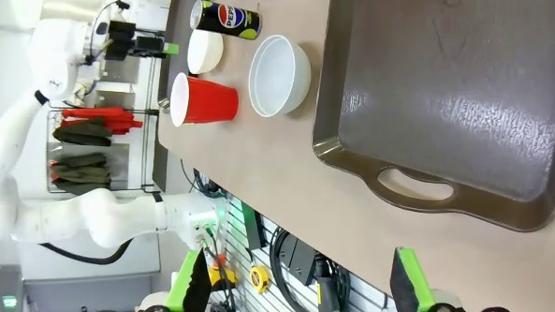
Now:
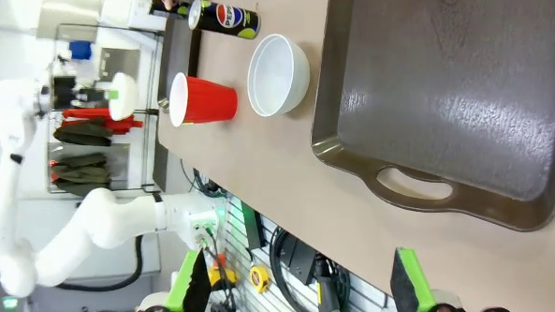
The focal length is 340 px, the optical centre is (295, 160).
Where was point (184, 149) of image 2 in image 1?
[185, 149]
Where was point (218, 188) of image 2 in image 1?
[218, 189]
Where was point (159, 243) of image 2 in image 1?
[159, 243]
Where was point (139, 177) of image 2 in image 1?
[139, 177]
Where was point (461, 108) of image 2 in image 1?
[463, 109]
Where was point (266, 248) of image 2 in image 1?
[266, 249]
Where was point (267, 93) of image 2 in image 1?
[268, 93]
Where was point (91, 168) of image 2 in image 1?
[91, 168]
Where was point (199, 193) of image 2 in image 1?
[200, 193]
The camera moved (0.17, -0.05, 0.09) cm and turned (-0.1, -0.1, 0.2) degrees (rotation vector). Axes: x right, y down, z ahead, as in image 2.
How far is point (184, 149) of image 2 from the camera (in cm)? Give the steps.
Same point in image 1: (185, 149)
Lens distortion: small
Without the rotation = (185, 149) rotated by (0.1, 0.1, -0.2) degrees = (186, 149)
Shift in x = 186 - 184 = 2 px, too small to triangulate
Depth by eye ~ 86.0 cm
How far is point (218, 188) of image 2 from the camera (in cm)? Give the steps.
Same point in image 1: (218, 189)
Lens distortion: small
Without the rotation = (218, 189) rotated by (0.1, 0.1, -0.2) degrees = (219, 189)
Shift in x = 219 - 218 = 1 px, too small to triangulate
Depth by eye ~ 98.8 cm
